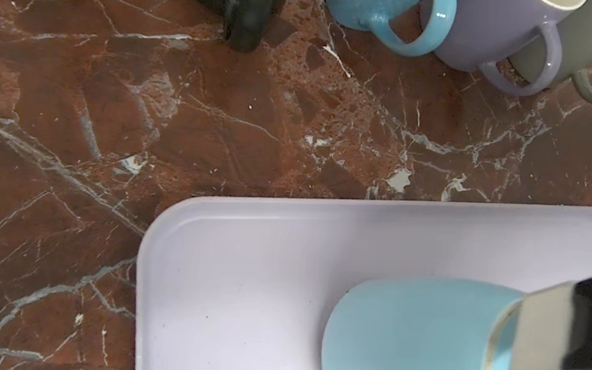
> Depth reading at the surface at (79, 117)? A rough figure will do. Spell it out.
twenty-three centimetres
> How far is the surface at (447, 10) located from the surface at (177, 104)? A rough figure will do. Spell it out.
sixteen centimetres
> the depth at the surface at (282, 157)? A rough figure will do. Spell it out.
twenty-six centimetres
